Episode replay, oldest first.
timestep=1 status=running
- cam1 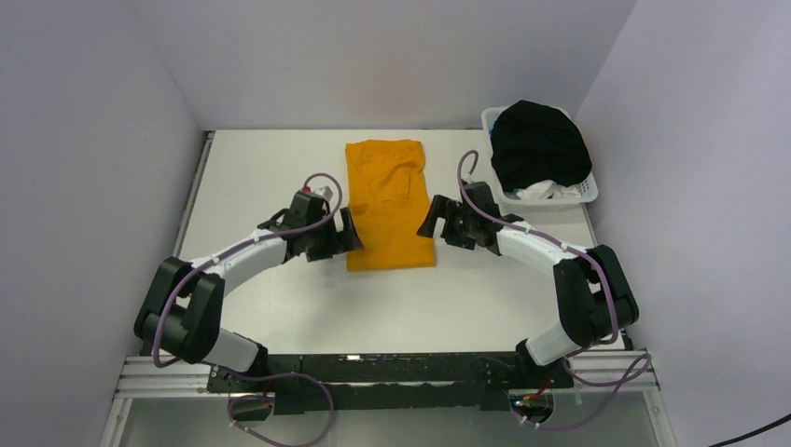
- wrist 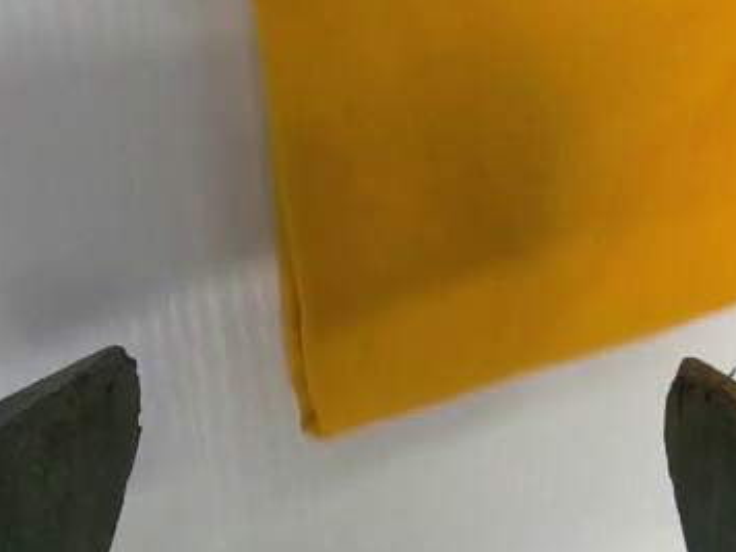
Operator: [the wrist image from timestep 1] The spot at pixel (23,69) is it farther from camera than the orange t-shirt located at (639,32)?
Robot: No.
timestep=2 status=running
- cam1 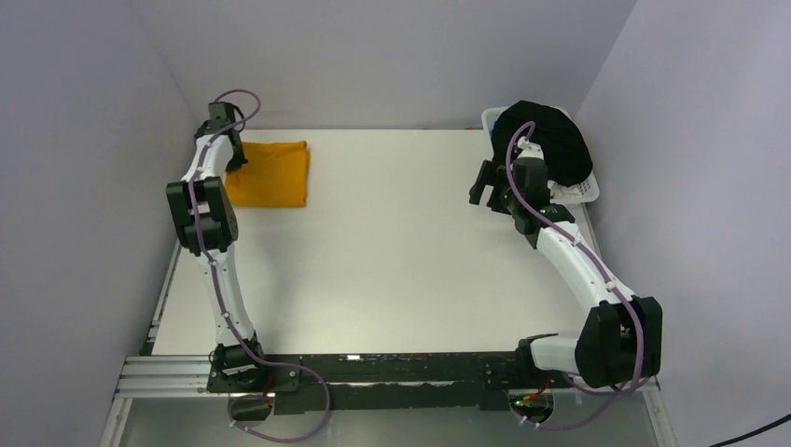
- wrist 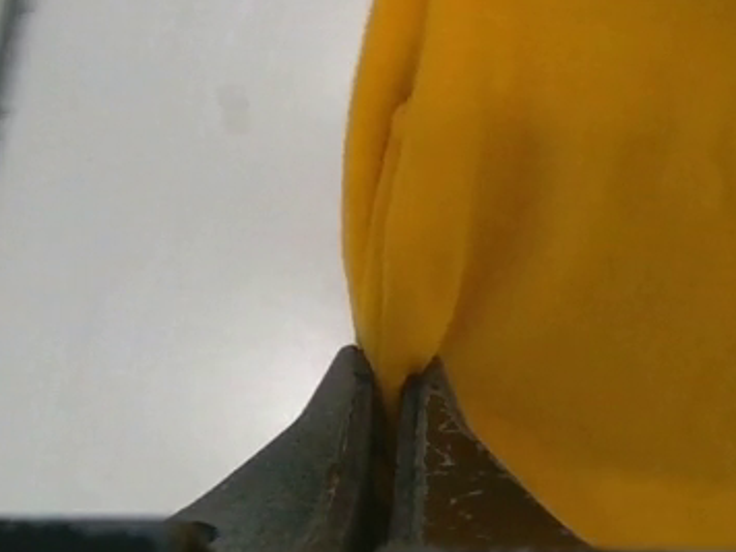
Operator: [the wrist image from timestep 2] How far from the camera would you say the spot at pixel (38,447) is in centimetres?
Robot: About 23 cm.
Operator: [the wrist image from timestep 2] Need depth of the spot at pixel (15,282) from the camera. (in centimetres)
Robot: About 22 cm from the camera.
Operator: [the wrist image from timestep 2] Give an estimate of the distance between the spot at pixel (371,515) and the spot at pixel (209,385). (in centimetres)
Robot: Approximately 13 cm.
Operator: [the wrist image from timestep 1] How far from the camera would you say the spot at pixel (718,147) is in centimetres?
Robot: I'd estimate 22 cm.
